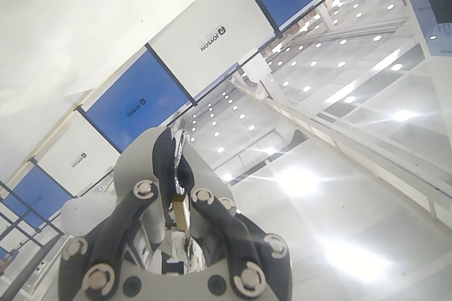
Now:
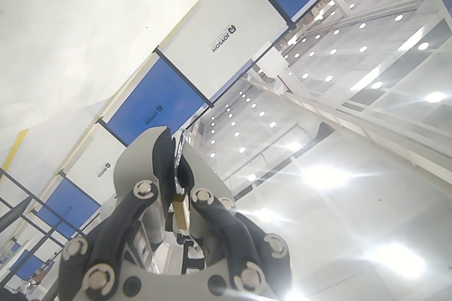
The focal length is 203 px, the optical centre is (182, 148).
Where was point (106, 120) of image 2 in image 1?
[85, 109]
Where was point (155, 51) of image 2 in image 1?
[146, 45]
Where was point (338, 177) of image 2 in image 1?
[307, 183]
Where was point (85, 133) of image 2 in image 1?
[62, 119]
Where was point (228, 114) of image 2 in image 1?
[210, 114]
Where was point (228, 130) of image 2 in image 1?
[208, 130]
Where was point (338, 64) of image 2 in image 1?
[317, 75]
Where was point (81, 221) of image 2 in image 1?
[50, 212]
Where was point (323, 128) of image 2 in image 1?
[297, 135]
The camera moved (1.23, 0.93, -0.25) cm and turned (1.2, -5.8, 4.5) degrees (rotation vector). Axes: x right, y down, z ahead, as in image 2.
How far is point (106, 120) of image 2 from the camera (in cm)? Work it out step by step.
Match in image 1: (85, 109)
Lens distortion: small
Without the rotation = (85, 109) rotated by (-1.2, 5.8, -4.5) degrees = (107, 122)
Parallax in y = 122 - 120 = 2 px, too small to triangulate
Depth: about 357.5 cm
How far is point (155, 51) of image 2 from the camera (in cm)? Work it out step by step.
Match in image 1: (146, 45)
Lens distortion: small
Without the rotation = (146, 45) rotated by (-1.2, 5.8, -4.5) degrees = (160, 54)
Parallax in x = 160 - 155 = 5 px, too small to triangulate
Depth: about 299.4 cm
